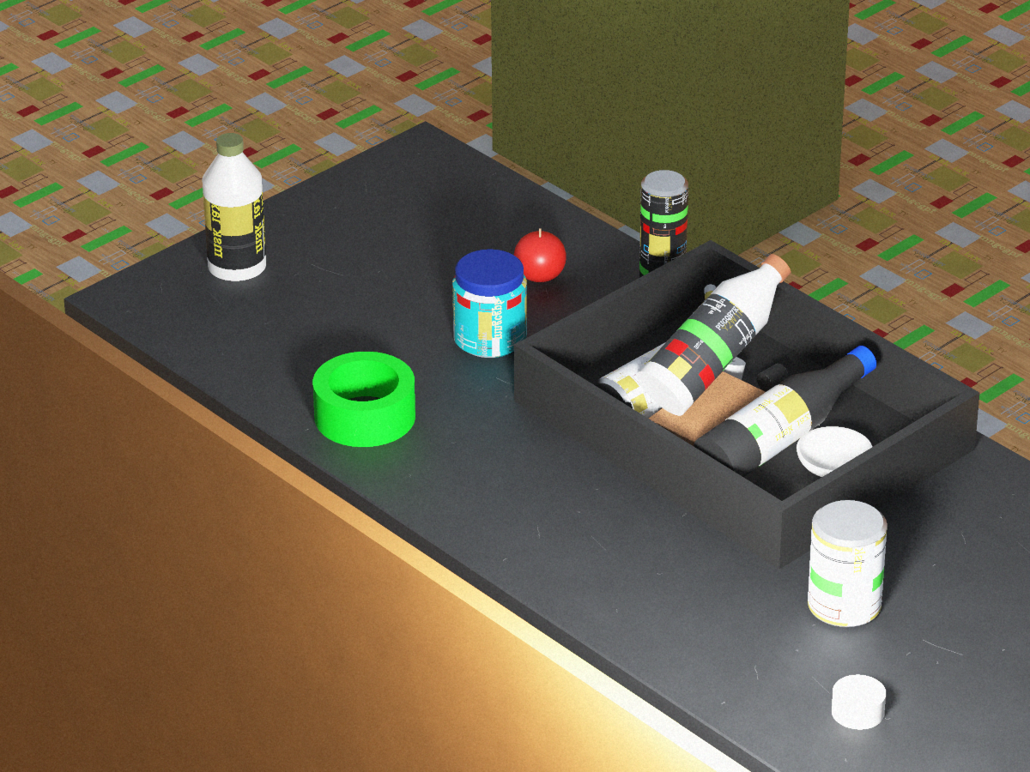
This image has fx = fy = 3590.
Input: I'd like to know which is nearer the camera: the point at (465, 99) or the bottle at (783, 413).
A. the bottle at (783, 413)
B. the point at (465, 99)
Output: A. the bottle at (783, 413)
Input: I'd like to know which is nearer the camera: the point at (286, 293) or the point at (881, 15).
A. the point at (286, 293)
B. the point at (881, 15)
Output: A. the point at (286, 293)
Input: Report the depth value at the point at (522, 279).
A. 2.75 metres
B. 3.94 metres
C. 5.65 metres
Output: B. 3.94 metres
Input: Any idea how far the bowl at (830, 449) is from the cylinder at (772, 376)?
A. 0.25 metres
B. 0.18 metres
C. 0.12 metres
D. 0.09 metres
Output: C. 0.12 metres
